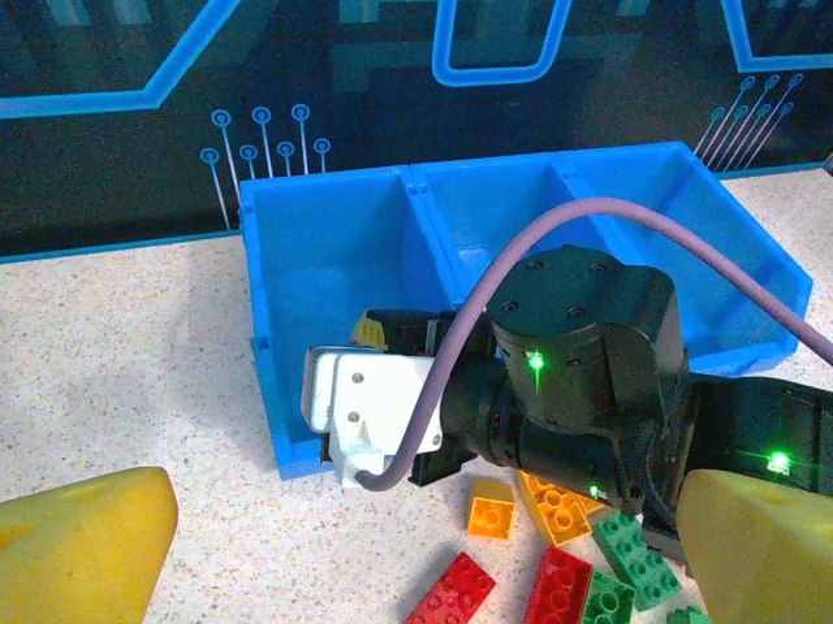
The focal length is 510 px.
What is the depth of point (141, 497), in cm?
8.4
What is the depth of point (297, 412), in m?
0.428
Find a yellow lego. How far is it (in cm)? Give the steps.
Pixel: (490, 499)
Endpoints: (489, 536), (494, 481)
Size in the image = sqrt((494 - 489)^2 + (536 - 481)^2) = 55 px
Real size ≈ 4.1 cm
Distance = focal length * real size / size in the image = 510 * 4.1 / 55 = 38.0 cm
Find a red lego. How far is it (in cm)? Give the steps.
Pixel: (562, 581)
Endpoints: (534, 583), (585, 597)
Size in the image = sqrt((585 - 534)^2 + (597 - 583)^2) = 53 px
Real size ≈ 3.7 cm
Distance = focal length * real size / size in the image = 510 * 3.7 / 53 = 35.6 cm
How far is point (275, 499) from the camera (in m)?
0.387
